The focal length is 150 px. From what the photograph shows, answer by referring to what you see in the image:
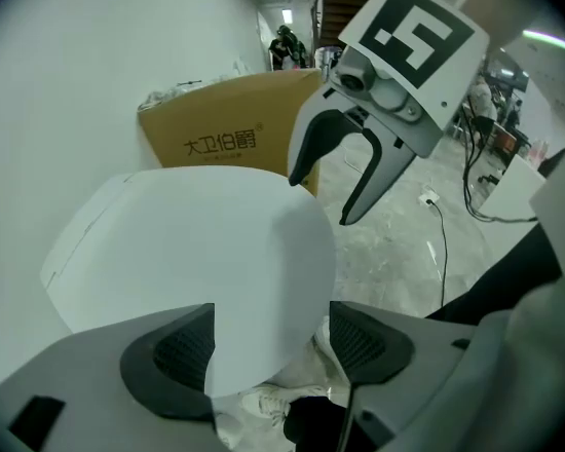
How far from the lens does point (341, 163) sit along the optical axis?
46.12 inches

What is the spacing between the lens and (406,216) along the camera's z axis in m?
0.783

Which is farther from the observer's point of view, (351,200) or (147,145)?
(147,145)

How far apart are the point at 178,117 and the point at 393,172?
0.773 m

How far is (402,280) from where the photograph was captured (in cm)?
56.8

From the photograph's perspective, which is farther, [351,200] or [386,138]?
[351,200]

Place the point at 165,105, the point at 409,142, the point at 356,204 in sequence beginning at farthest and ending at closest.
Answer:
the point at 165,105 → the point at 356,204 → the point at 409,142

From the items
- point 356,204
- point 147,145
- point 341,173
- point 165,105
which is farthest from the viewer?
point 341,173

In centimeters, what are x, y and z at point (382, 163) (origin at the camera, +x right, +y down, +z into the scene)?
(8.0, -4.9, 10.8)

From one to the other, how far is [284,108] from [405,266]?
2.725 ft

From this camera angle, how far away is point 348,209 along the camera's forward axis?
0.141 m

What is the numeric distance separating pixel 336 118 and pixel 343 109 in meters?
0.013

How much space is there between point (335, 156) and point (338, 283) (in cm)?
107.4

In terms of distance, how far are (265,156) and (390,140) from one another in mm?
590

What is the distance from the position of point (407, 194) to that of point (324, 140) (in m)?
1.103

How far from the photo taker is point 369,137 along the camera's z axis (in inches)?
4.40

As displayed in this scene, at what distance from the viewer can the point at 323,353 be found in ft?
1.469

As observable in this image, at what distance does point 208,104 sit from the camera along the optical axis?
0.463 meters

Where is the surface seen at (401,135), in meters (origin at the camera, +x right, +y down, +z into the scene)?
(0.089, -0.067, 0.091)

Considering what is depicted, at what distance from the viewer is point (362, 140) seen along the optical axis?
145.0cm

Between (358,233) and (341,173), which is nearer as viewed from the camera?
(358,233)

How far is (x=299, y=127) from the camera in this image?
5.61 inches

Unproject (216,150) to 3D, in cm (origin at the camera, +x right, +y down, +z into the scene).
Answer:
(-28.6, -33.2, 60.5)
